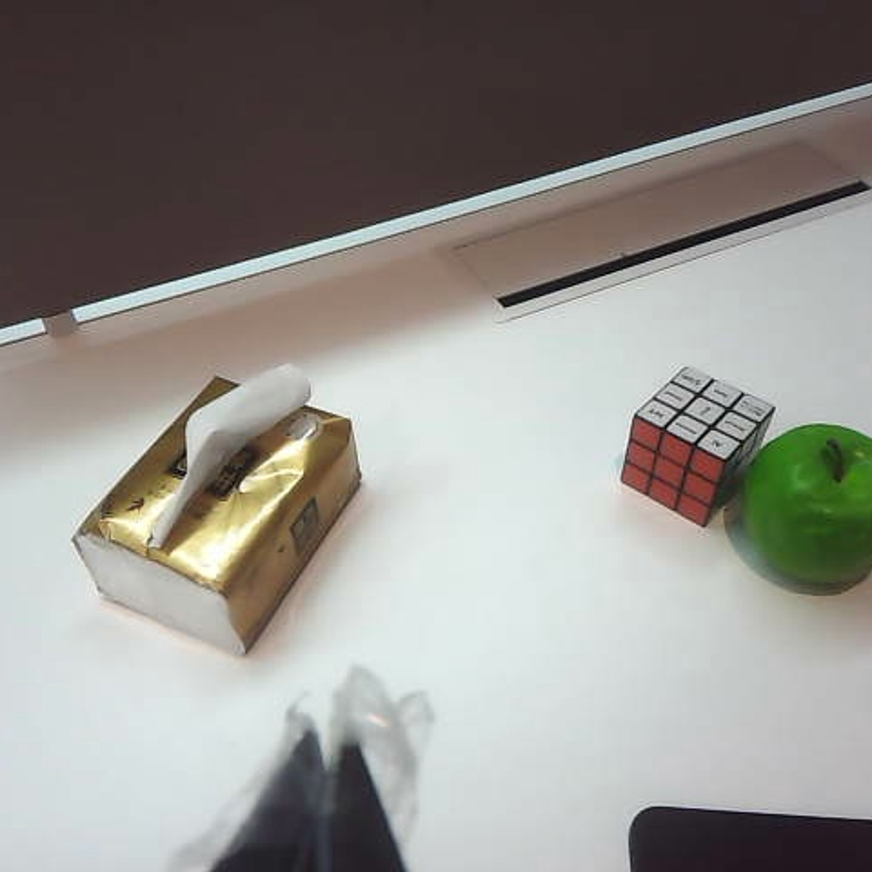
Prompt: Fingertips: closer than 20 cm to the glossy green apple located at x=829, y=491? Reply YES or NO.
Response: NO

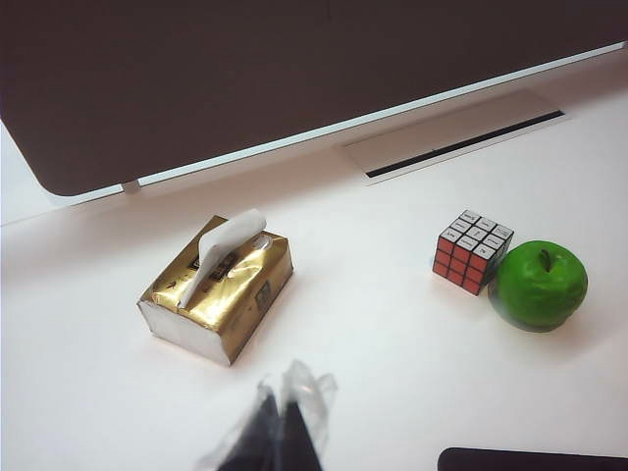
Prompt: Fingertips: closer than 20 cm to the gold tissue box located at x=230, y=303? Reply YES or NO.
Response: NO

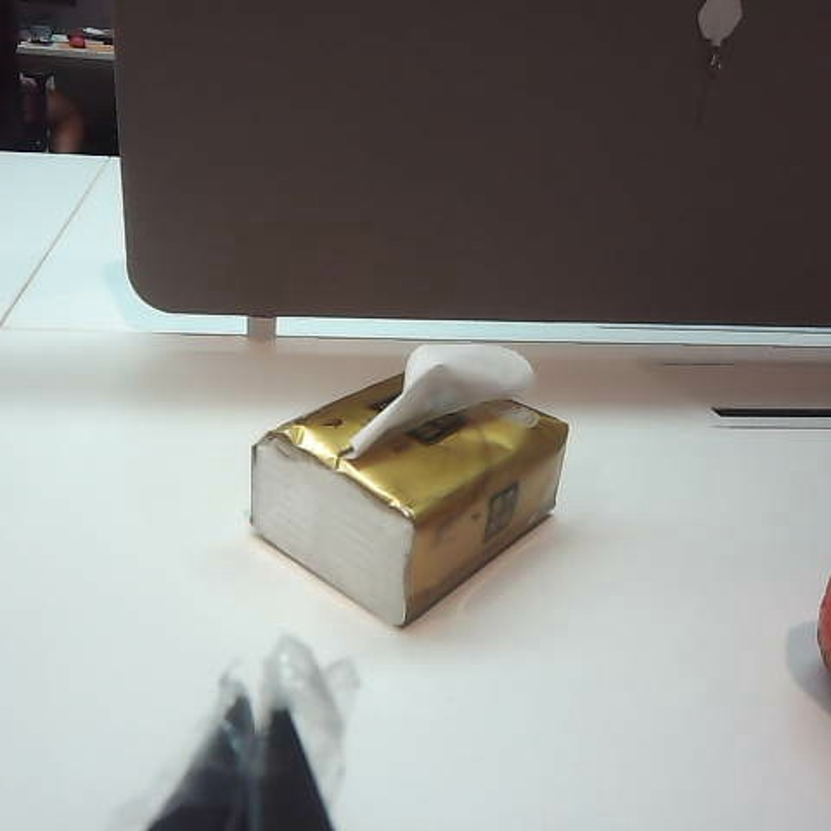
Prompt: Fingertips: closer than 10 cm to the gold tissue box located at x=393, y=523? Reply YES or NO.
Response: NO

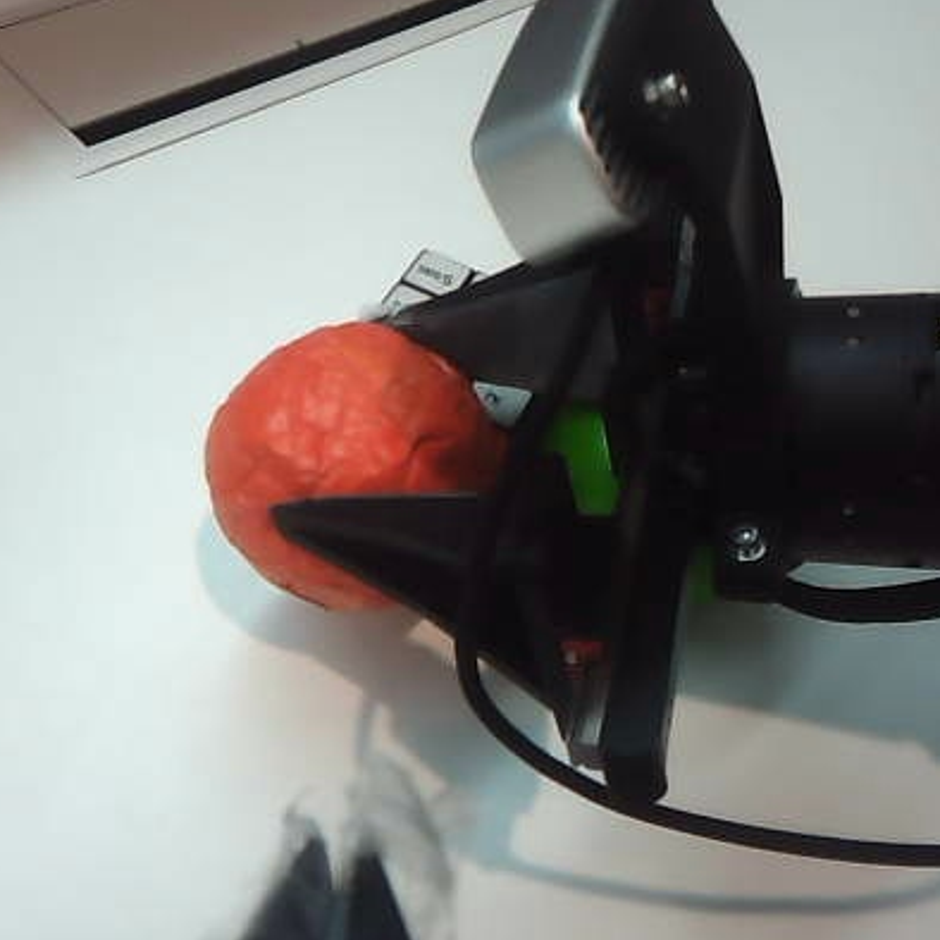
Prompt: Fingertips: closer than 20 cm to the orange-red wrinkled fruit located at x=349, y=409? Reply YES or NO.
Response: YES

